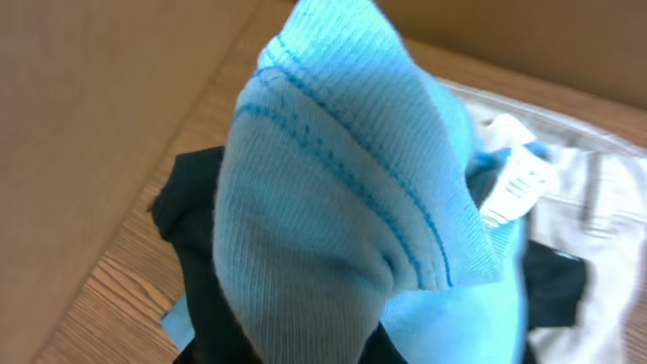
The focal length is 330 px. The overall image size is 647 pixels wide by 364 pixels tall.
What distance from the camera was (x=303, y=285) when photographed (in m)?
0.067

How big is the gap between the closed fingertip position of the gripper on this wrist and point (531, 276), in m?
0.159

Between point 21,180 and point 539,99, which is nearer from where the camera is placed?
point 21,180

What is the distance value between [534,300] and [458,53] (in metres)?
0.278

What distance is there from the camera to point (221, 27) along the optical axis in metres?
0.381

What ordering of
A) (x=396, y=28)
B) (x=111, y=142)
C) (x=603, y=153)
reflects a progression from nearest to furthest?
(x=603, y=153) < (x=111, y=142) < (x=396, y=28)

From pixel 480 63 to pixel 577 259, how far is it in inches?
9.50

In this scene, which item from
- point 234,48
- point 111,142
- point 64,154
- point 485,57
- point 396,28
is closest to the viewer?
point 64,154

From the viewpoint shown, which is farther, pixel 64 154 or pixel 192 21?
pixel 192 21

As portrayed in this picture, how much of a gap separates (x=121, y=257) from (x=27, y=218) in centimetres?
10.3

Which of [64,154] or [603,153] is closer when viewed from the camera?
[603,153]

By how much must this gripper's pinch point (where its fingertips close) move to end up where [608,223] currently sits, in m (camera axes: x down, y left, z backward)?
(-0.008, -0.180, -0.110)

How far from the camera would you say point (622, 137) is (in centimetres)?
31.2

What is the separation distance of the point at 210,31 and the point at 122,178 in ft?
0.621

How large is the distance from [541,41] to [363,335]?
0.352 metres

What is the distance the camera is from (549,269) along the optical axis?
7.61 inches

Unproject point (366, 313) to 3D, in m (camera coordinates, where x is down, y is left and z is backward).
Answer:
(0.027, -0.009, -0.067)

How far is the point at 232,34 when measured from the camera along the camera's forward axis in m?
0.402

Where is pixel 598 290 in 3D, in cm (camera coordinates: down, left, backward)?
(6.7, -17.0, -20.2)

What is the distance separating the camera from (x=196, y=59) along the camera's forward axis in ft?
1.211

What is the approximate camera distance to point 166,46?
0.327 m

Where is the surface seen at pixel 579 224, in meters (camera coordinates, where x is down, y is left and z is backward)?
(0.026, -0.161, -0.205)

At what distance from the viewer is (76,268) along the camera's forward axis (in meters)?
0.347

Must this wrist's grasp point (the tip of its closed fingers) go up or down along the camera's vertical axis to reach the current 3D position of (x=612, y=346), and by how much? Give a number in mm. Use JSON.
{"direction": "down", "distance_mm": 69}

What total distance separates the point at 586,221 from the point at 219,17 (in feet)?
1.285

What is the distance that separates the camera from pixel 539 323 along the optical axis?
0.638ft

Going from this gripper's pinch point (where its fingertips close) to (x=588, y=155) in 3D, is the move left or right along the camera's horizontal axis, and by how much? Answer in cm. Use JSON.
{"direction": "right", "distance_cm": 17.5}
